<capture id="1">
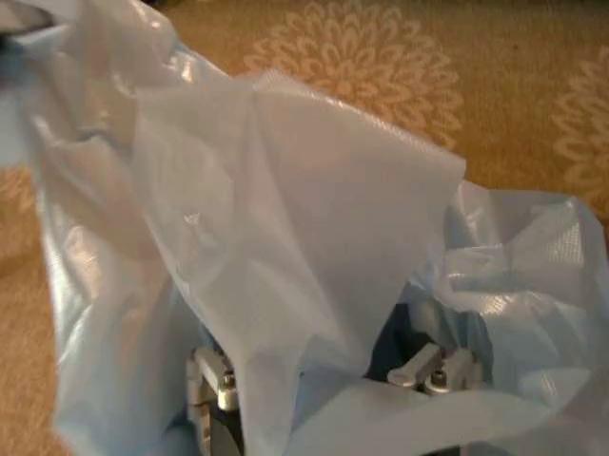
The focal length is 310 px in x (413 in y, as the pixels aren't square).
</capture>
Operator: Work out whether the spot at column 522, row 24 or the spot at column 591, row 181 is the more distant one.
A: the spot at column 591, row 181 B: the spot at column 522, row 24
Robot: B
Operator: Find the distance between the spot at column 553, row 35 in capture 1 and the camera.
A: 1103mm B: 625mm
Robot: B
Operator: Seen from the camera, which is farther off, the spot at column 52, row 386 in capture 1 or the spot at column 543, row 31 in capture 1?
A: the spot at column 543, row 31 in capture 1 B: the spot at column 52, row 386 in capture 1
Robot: A
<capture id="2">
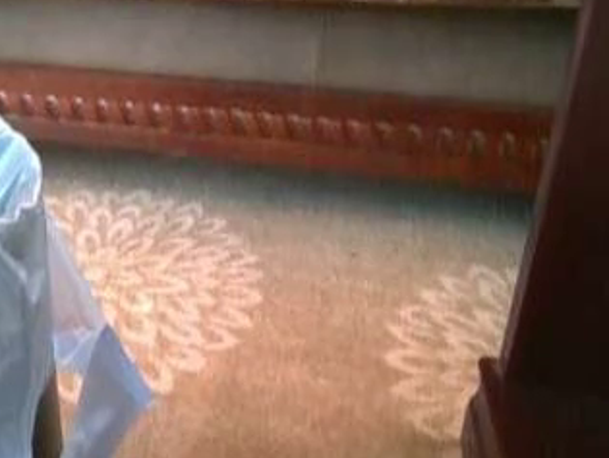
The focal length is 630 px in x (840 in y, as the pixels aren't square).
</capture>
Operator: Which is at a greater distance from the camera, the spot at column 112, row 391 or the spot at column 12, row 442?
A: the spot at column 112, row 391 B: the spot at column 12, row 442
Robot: A
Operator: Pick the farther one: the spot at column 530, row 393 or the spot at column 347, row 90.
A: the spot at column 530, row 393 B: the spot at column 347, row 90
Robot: B
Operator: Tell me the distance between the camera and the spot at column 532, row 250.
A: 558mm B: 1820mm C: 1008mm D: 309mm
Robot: A
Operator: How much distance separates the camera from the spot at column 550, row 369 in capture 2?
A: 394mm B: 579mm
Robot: B
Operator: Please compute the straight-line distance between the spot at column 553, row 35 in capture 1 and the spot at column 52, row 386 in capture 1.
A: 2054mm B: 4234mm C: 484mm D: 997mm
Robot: D
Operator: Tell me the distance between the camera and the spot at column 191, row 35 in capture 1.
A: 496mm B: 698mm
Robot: B
